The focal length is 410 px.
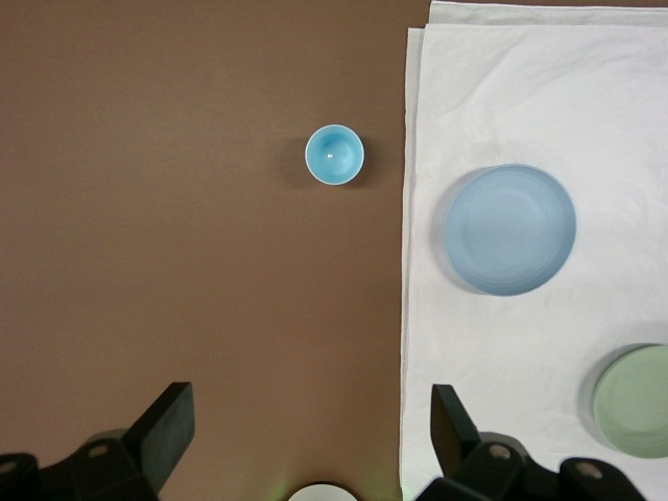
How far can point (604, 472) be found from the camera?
0.094m

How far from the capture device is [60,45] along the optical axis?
585mm

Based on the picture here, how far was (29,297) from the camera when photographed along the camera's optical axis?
0.652 meters

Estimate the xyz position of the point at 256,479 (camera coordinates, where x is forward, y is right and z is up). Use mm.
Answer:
(704, -142, -394)

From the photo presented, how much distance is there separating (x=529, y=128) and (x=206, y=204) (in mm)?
498

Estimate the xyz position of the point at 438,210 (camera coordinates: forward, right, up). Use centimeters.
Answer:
(61.6, 15.5, 6.8)

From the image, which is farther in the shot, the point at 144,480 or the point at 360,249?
the point at 360,249

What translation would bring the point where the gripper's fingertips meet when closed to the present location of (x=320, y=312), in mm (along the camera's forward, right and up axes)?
(485, -16, -30)

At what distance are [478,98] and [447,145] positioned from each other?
0.079 metres

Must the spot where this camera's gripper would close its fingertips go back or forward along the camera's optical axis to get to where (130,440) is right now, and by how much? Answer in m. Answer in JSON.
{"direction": "back", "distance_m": 0.049}

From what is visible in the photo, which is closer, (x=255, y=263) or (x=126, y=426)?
(x=255, y=263)

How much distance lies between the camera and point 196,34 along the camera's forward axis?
0.580 metres

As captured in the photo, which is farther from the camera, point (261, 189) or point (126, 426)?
point (126, 426)

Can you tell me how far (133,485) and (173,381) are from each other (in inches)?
25.72

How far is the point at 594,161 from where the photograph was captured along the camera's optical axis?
23.57 inches

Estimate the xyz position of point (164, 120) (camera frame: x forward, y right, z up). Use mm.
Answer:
(601, -259, 201)

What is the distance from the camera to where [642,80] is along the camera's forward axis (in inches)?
22.78

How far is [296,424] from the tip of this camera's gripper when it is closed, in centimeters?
56.9

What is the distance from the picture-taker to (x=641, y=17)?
22.24 inches

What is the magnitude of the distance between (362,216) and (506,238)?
0.222 metres

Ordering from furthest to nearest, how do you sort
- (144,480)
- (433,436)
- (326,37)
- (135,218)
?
(135,218) → (326,37) → (433,436) → (144,480)

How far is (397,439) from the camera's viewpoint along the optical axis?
0.686 metres

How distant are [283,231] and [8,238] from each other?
0.438 metres

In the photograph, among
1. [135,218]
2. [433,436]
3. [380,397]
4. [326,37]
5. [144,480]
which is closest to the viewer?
[144,480]

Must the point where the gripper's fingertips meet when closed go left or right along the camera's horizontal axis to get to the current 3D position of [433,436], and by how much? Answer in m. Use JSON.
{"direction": "right", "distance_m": 0.045}

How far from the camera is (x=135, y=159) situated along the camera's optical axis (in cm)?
61.2

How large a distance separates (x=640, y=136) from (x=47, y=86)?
88.1 centimetres
